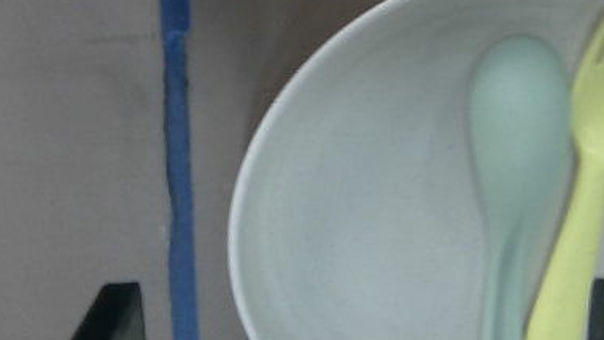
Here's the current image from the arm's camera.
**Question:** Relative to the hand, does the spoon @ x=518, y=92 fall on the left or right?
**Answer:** right

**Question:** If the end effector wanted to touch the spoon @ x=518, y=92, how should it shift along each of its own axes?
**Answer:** 5.7 centimeters right, 2.6 centimeters up, 10.3 centimeters forward

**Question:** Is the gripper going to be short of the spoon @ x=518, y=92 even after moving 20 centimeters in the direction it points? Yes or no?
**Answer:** No

